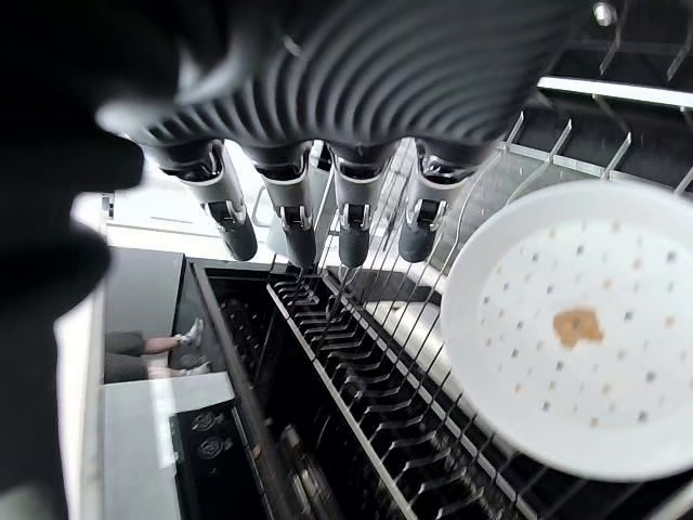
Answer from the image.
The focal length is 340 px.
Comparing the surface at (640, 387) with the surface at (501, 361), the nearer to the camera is the surface at (640, 387).
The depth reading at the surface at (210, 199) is 12.1 centimeters.
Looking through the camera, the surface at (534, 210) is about 23.4 centimeters away.
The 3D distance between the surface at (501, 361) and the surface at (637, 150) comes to 16.7 centimeters.
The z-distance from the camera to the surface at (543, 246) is 24.0 centimeters.
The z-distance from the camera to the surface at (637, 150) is 22.3 centimeters.
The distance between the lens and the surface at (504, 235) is 25.1 centimeters.
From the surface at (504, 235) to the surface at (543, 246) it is 2.6 centimeters.
